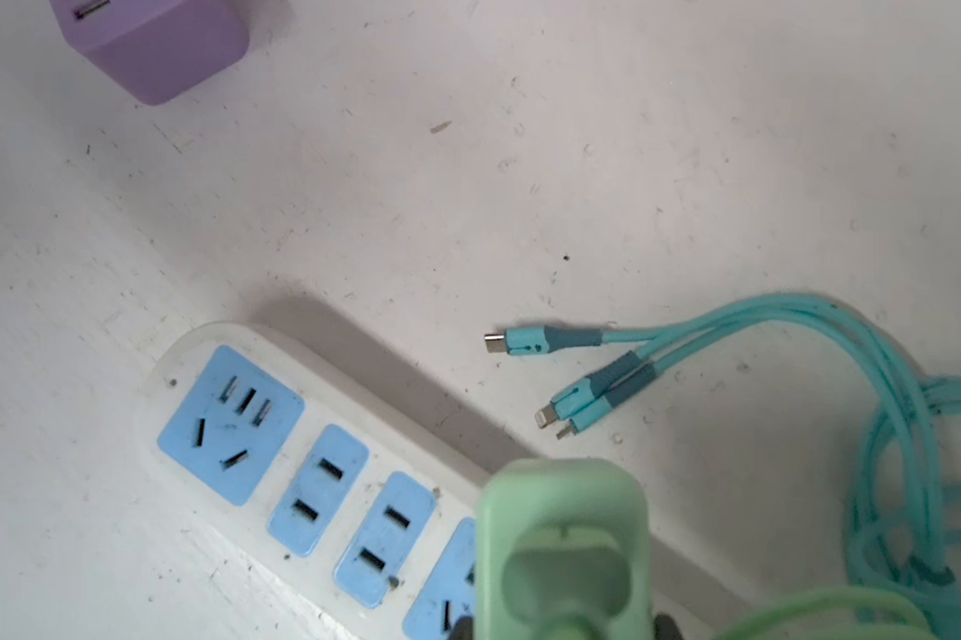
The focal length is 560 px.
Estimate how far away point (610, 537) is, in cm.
8.0
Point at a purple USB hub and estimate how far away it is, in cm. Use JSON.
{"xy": [142, 7], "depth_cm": 19.1}
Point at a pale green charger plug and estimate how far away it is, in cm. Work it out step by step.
Location: (564, 523)
Edge pixels: (475, 626), (651, 624)
Apparent span = √((651 − 475)² + (626 − 624)²) = 176 px
Real span ≈ 2.4 cm
Depth = focal length × real span ÷ apparent span = 560 × 2.4 ÷ 176 = 7.6 cm
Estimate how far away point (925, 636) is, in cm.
15.0
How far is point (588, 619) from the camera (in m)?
0.073
